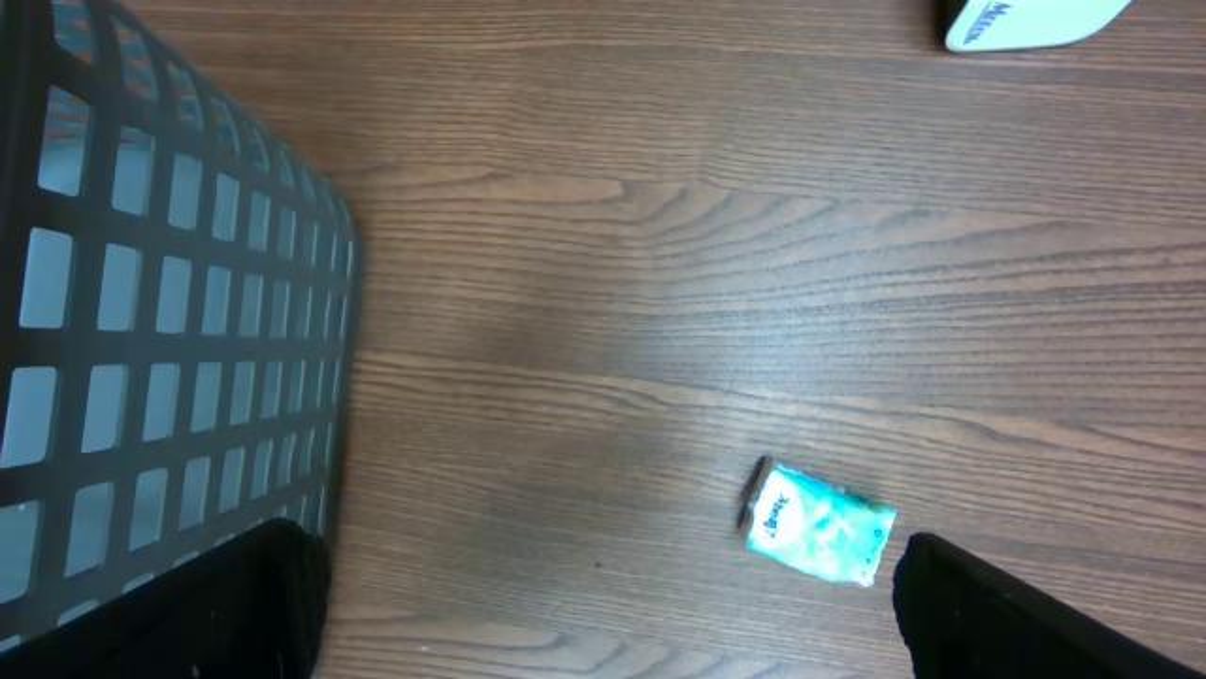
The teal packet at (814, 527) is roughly 4.9 centimeters across.
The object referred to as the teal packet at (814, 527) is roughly 7.7 centimeters long.
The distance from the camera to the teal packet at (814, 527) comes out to 34.3 centimeters.
